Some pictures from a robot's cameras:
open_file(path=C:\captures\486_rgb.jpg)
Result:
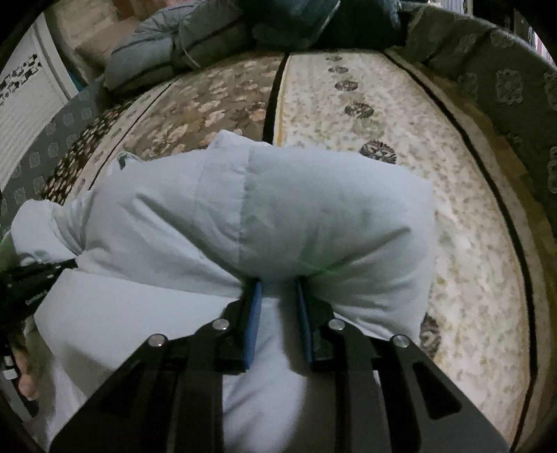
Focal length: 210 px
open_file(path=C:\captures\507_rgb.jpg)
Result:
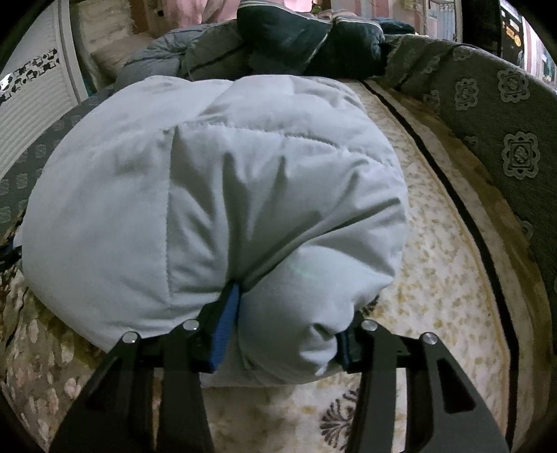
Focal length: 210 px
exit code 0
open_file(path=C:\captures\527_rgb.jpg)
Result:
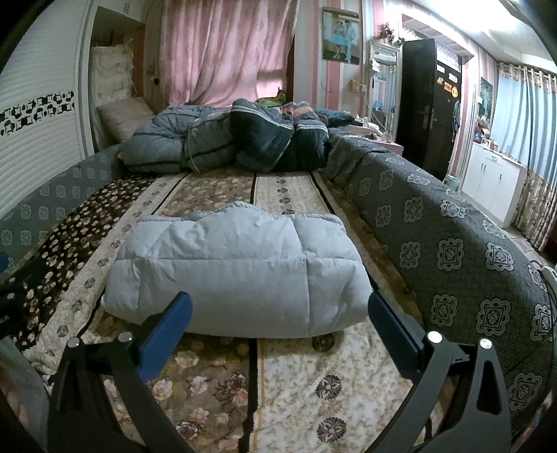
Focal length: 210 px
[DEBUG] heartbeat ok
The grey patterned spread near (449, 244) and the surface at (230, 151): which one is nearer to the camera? the grey patterned spread near (449, 244)
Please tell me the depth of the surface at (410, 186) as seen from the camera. 52.3 centimeters
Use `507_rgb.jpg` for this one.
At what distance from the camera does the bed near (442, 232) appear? 17.9 centimeters
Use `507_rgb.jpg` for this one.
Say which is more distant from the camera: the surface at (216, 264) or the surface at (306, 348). the surface at (216, 264)
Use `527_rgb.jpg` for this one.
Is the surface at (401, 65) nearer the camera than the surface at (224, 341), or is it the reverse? the surface at (224, 341)
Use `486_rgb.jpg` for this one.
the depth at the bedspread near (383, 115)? 26.5 centimeters
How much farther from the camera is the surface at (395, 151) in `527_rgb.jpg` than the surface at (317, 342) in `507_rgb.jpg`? 138.8 centimeters
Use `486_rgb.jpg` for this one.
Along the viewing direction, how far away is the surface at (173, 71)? 63.4 centimeters
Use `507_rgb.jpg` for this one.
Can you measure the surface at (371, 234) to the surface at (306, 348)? 5.6 centimeters
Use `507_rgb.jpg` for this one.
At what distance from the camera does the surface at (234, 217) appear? 9.8 centimeters
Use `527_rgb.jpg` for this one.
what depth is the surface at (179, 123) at 123.3 centimeters
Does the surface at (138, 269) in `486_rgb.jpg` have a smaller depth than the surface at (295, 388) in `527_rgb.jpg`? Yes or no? yes
